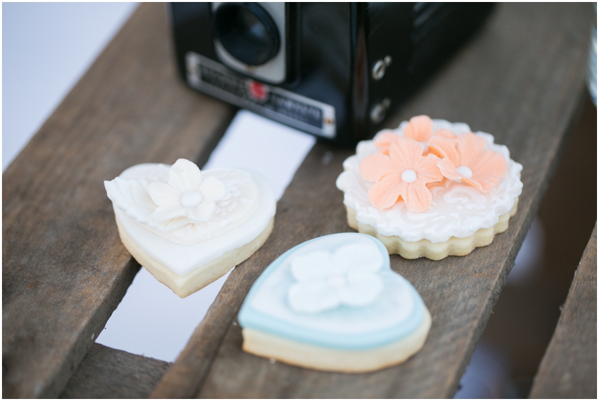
What distance is the silver text plate on camera from the camera at? 401 mm
camera to the round scalloped cookie at pixel 448,197 distance pls 344 mm
Camera distance of pixel 360,135? 390 mm
